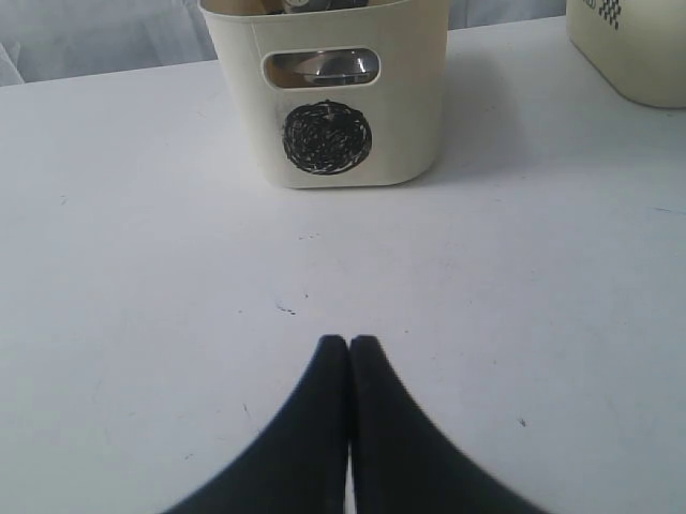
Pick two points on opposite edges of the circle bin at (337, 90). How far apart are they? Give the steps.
Actual span ≈ 15.2 cm
Opposite edges: (234, 94), (442, 94)
Apparent span = 442 - 234 = 208 px
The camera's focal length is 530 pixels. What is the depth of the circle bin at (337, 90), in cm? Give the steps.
Depth = focal length * actual span / apparent span = 530 * 15.2 / 208 = 38.7 cm
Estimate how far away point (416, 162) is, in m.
0.413
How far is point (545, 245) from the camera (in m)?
0.352
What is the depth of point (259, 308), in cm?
33.5
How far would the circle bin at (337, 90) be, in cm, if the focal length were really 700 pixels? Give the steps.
Depth = focal length * actual span / apparent span = 700 * 15.2 / 208 = 51.2 cm
